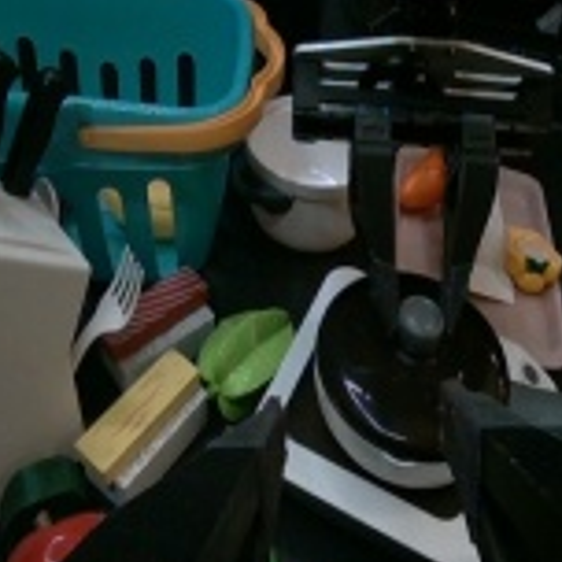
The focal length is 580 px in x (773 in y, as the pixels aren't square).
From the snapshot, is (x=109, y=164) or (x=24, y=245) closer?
(x=24, y=245)

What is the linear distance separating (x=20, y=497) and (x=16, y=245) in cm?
9.5

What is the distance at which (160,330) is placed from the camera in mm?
384

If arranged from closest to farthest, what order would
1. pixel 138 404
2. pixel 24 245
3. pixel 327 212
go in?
1. pixel 24 245
2. pixel 138 404
3. pixel 327 212

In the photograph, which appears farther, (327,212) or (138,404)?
(327,212)

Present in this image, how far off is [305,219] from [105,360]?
167mm

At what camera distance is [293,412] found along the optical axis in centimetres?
33.8

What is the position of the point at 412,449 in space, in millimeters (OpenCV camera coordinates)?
(66, 64, 287)

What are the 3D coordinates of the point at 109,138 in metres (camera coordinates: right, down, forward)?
(-0.097, -0.060, 0.342)

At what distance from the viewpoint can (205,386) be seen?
36.3 cm

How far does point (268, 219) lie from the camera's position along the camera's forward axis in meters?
0.470

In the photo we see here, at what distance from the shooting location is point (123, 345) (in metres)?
0.370

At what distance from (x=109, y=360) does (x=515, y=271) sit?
0.310 meters

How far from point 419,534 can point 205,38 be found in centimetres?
33.7

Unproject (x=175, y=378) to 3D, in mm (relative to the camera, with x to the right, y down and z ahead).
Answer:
(-62, 44, 351)

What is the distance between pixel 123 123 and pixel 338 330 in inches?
5.88

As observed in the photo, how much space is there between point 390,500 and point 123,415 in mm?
153

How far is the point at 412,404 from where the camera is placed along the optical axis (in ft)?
0.975

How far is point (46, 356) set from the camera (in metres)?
0.303

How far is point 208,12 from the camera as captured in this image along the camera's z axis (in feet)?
1.561

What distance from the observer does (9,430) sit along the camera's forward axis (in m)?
0.304

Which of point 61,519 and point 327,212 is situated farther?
point 327,212

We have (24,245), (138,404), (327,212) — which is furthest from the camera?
(327,212)
